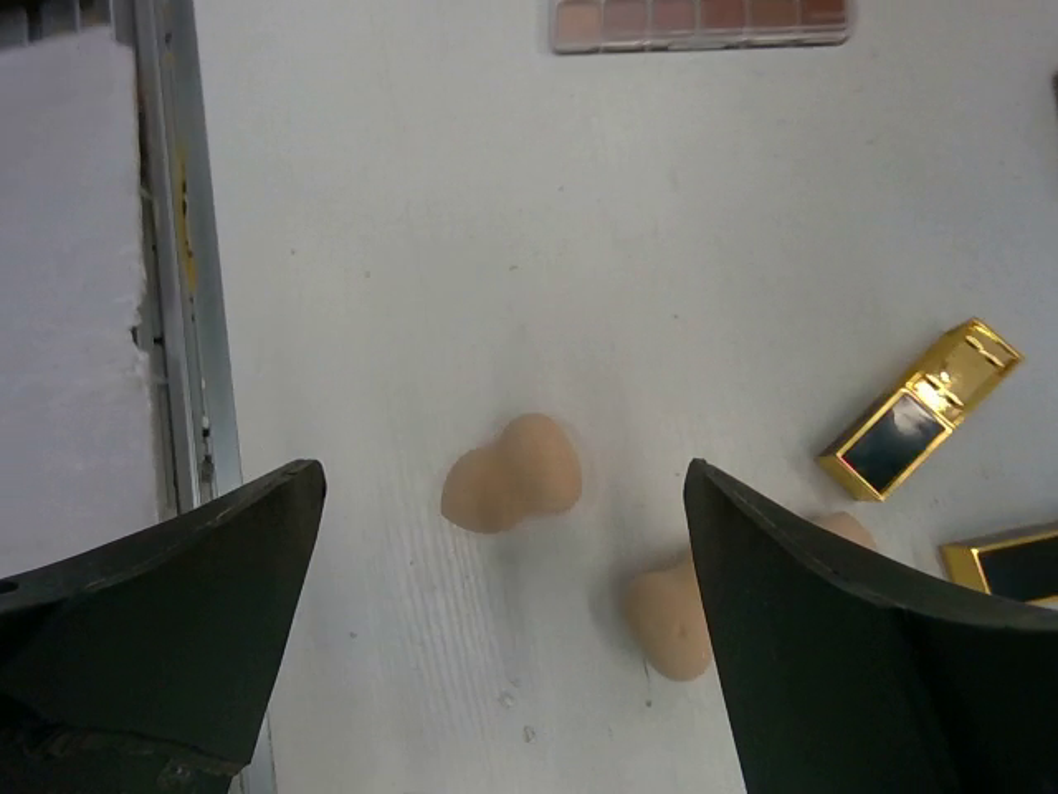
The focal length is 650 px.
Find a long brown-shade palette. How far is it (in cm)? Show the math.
Pixel: (586, 25)
Opposite edges: (552, 27), (848, 27)
Apparent size = 848 - 552 = 296 px
True size ≈ 12.8 cm
Distance = focal length × true size / apparent size = 650 × 12.8 / 296 = 28.1 cm
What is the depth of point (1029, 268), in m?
0.254
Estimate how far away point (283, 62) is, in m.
0.311
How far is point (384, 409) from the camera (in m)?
0.279
